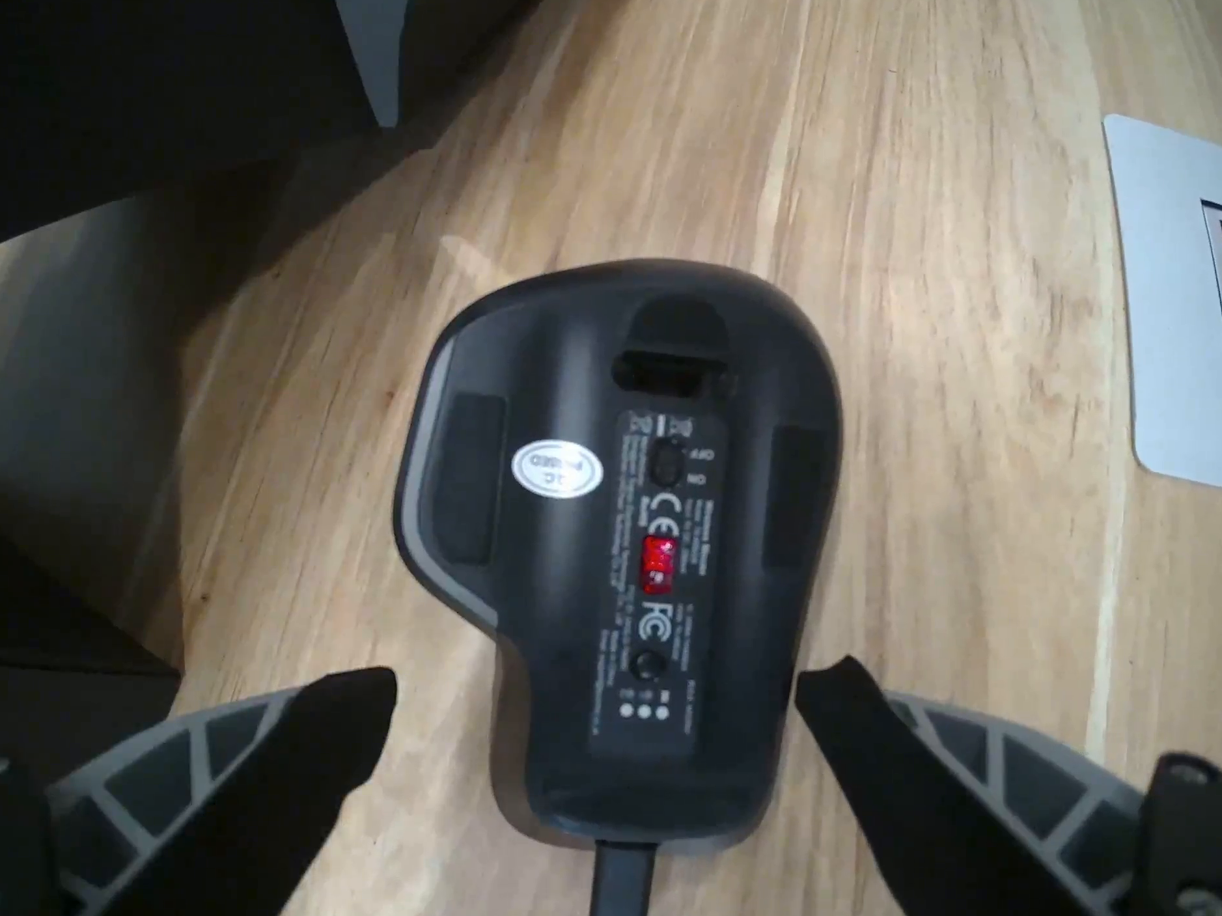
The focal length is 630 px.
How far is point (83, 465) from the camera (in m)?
0.201
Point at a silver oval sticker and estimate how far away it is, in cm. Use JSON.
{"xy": [552, 467], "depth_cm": 11.2}
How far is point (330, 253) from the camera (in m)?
0.202
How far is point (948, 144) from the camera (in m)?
0.170
